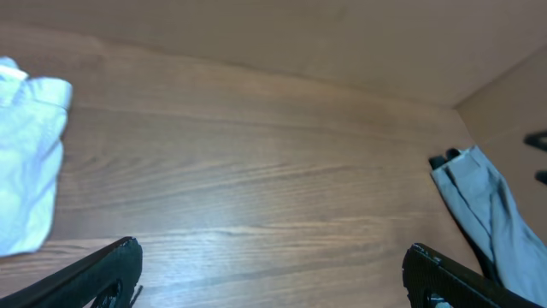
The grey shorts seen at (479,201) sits 71.7 centimeters from the camera.
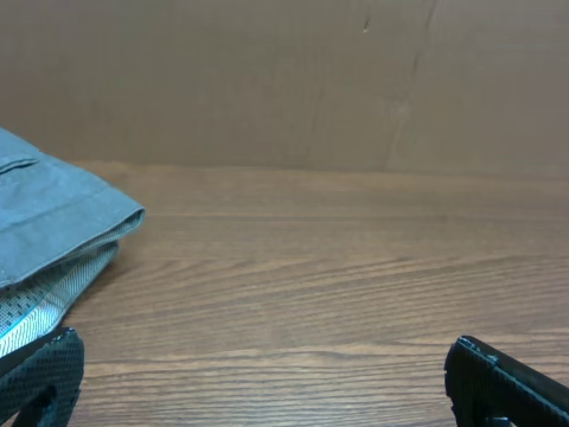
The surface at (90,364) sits 27.3 centimeters from the camera.
